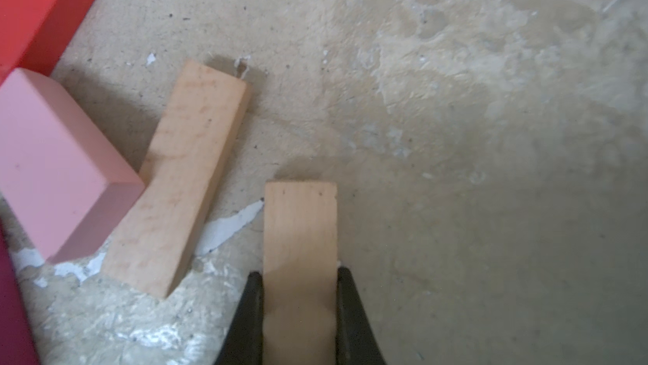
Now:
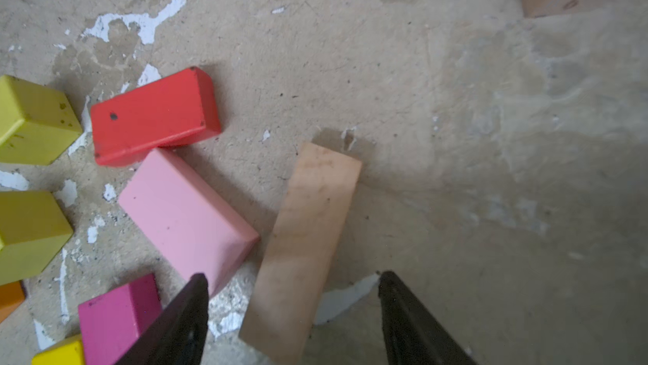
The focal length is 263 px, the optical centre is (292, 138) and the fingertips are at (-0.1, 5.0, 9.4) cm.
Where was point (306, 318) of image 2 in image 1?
[180, 244]
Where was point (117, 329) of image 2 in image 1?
out of view
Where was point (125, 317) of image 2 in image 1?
out of view
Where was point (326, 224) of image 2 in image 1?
[206, 146]
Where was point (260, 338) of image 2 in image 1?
[126, 270]
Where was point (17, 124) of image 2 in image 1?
out of view
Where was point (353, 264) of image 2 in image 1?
[239, 193]
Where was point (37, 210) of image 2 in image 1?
out of view
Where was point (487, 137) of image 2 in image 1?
[368, 72]
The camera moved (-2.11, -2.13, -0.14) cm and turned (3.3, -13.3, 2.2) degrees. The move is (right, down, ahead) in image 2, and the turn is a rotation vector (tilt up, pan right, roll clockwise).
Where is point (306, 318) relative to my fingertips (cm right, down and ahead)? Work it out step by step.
In image 1: (180, 244)
Lens distortion: small, but non-square pixels can throw off triangulation
Depth ≈ 9.6 cm
Right of the camera ≈ 0.5 cm
Down from the camera ≈ 6.1 cm
From the fingertips = (right, down, depth) − fingertips = (0.5, 6.1, 9.6) − (-0.1, 5.0, 9.4) = (0.6, 1.1, 0.2) cm
Would closing now pinch that exact spot? maybe
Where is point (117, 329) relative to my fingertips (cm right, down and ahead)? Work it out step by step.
In image 1: out of view, so can't triangulate
Depth ≈ 11.1 cm
Right of the camera ≈ -7.4 cm
Down from the camera ≈ 7.6 cm
From the fingertips = (right, down, depth) − fingertips = (-7.4, 7.6, 11.1) − (-0.1, 5.0, 9.4) = (-7.3, 2.6, 1.7) cm
Would closing now pinch that exact spot? no
